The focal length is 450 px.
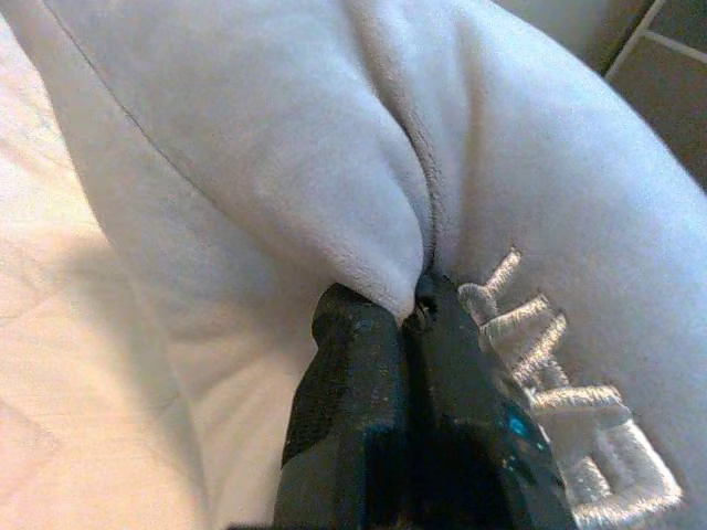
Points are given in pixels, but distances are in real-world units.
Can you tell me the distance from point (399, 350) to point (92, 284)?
320mm

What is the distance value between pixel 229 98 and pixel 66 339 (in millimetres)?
261

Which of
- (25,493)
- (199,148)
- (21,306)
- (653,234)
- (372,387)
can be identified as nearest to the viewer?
(372,387)

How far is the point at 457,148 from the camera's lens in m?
0.10

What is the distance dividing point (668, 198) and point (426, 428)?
67 millimetres

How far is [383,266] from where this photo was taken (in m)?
0.08

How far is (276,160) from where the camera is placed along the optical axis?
8.5 cm

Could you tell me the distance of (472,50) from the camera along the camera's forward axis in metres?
0.10

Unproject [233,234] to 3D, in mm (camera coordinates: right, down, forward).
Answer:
(-30, -8, 109)

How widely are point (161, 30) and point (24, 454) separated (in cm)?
23.4

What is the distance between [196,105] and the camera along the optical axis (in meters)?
0.10

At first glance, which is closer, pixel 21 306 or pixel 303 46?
pixel 303 46

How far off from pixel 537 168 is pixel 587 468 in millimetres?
57

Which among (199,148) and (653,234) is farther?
(199,148)

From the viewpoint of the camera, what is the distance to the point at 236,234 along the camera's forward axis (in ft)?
0.36

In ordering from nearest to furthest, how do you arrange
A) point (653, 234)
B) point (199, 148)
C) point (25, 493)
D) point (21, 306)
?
point (653, 234) → point (199, 148) → point (25, 493) → point (21, 306)

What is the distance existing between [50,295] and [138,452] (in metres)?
0.13

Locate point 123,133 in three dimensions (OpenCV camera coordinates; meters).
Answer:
(-0.065, -0.037, 0.124)

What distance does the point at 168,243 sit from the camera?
0.396 feet

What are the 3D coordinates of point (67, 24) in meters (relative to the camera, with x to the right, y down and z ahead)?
(-0.085, -0.071, 0.131)

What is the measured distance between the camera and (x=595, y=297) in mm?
82

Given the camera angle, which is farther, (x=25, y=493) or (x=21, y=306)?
(x=21, y=306)

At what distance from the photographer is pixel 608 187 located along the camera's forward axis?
88 mm
